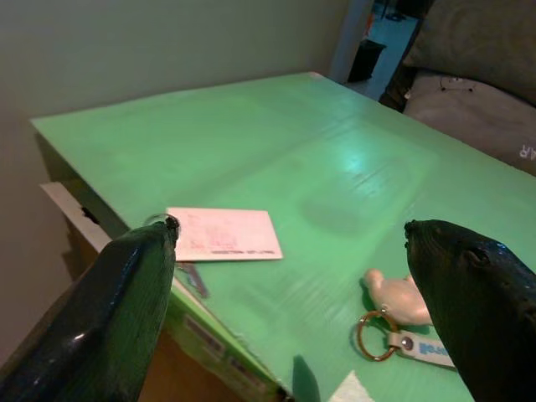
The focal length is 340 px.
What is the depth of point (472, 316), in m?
0.07
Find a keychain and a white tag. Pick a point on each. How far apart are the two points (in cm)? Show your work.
Keychain: pixel (399, 301), depth ≈ 21.9 cm
White tag: pixel (415, 347), depth ≈ 21.7 cm
Gap across the image ≈ 3.0 cm
Depth gap = 21.9 - 21.7 = 0.2 cm
Distance = sqrt(gap across the image^2 + depth gap^2) = sqrt(3.0^2 + 0.2^2) = 3.0 cm
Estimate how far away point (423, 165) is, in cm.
44.4
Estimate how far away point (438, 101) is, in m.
0.78
